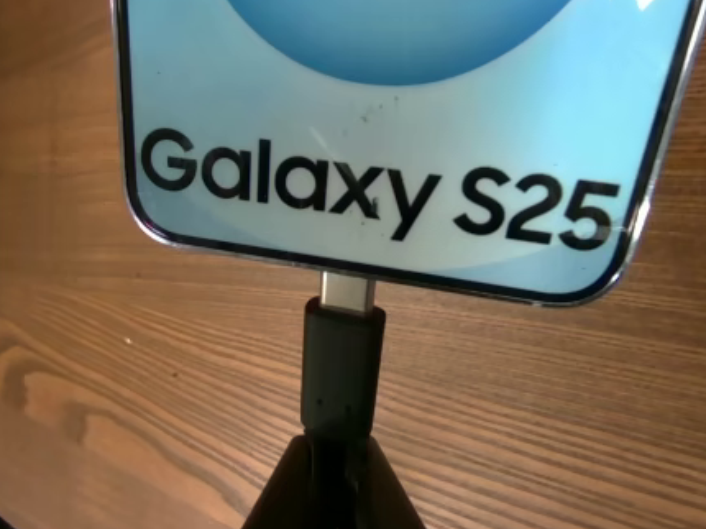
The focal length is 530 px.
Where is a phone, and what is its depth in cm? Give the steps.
Position in the image: (396, 125)
Endpoints: (123, 137), (669, 137)
Apparent size = 669 - 123 = 546 px
Real size: about 6.6 cm
Distance = focal length * real size / apparent size = 530 * 6.6 / 546 = 6.4 cm
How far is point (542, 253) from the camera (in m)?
0.063
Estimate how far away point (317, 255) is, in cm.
7.1
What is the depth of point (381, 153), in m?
0.064
